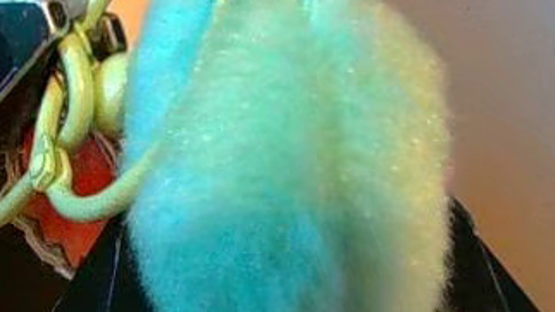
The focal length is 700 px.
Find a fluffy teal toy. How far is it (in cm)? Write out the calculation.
Position in the image: (288, 214)
Endpoints: (143, 182), (443, 182)
Apparent span = 443 - 143 = 300 px
True span ≈ 3.0 cm
Distance = focal length · true span / apparent span = 700 · 3.0 / 300 = 7.0 cm
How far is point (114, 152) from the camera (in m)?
0.094
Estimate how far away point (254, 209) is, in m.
0.063
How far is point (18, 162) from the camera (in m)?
0.106
